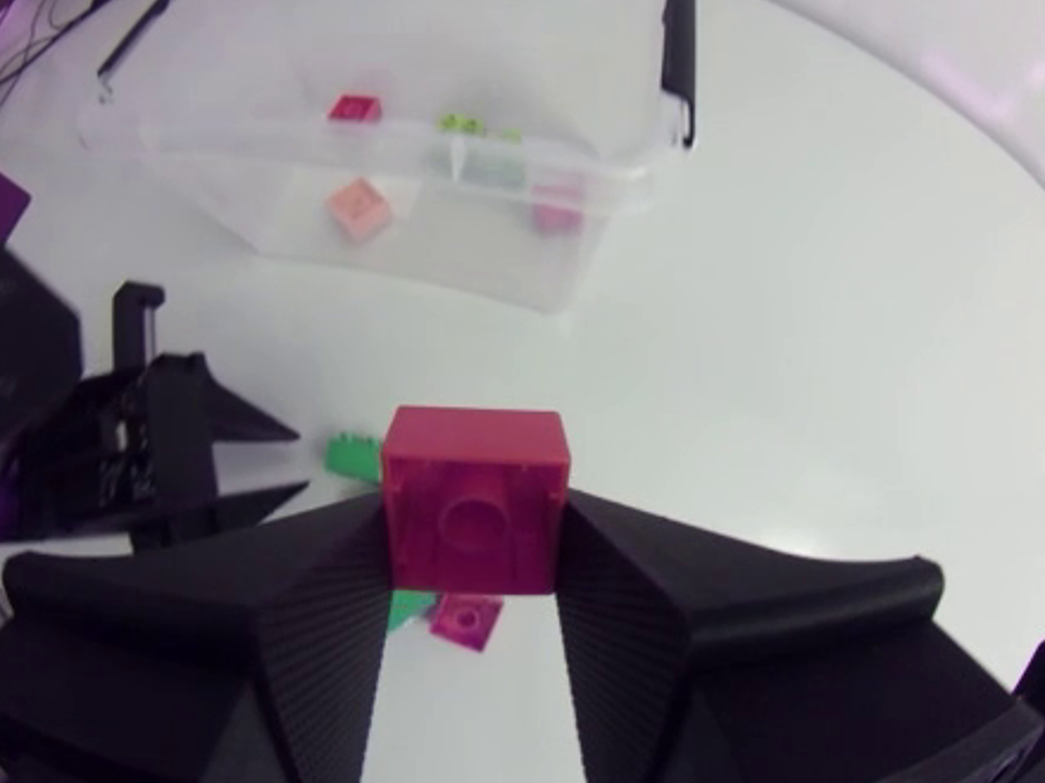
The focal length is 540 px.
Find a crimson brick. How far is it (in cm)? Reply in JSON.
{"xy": [477, 493], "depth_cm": 8.8}
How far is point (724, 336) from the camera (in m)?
0.317
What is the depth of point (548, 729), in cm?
25.7
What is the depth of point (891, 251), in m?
0.324
